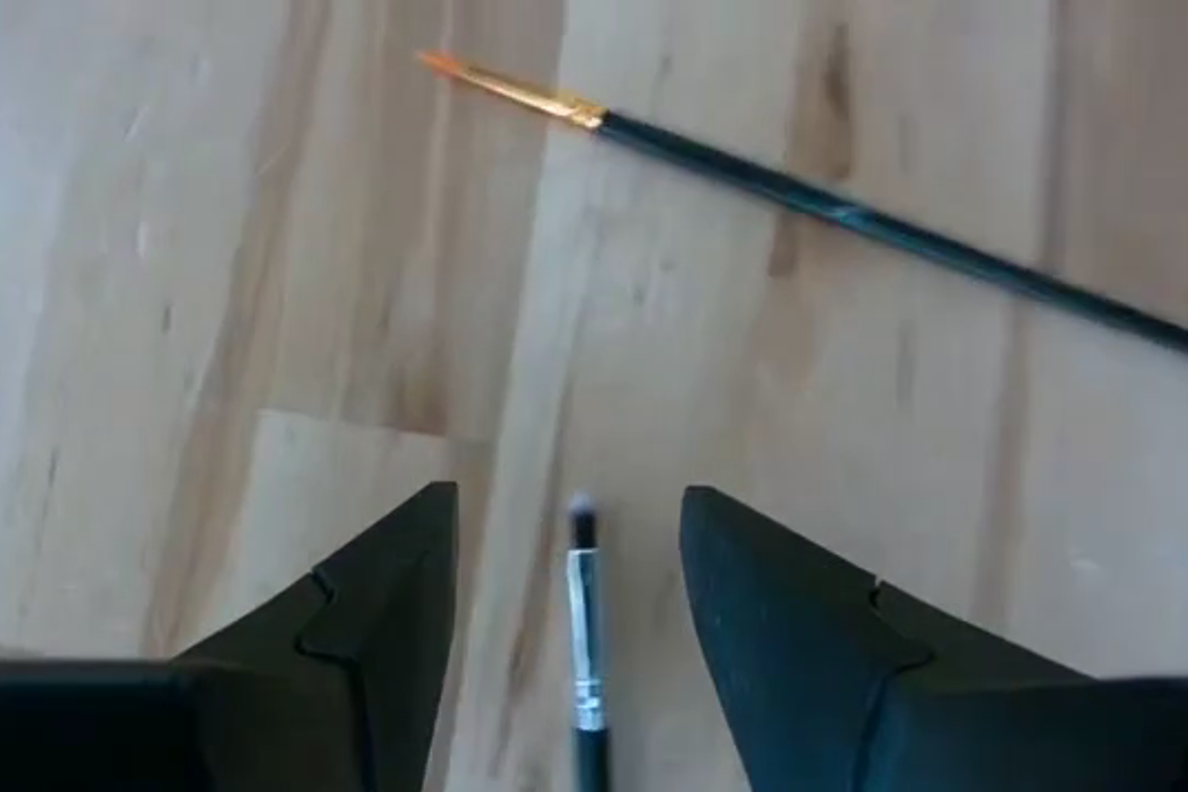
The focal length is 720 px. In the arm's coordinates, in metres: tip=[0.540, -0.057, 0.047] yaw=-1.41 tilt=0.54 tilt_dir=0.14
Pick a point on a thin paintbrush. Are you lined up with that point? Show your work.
Thin paintbrush: at (628, 132)
Going straight down, the gripper lands at: (562, 531)
Error right in the image ≈ 0.012 m
Error up in the image ≈ 0.074 m
Image right, in the arm's axes = (cos(yaw), sin(yaw)) = (cos(-1.41), sin(-1.41)) = (0.160, -0.987)
Image up, in the arm's axes = (-sin(yaw), cos(yaw)) = (0.987, 0.160)
Move = error right × image right + error up × image up = 0.012 × (0.160, -0.987) + 0.074 × (0.987, 0.160) = (0.075, 0.000) m
Goal = tip + move = (0.540, -0.057) + (0.075, 0.000) = (0.615, -0.057) m
Distance to move = √(0.075² + 0.000²) = 0.075 m
Lined up (within 0.02 m)? 0.075 ≥ 0.02, so no
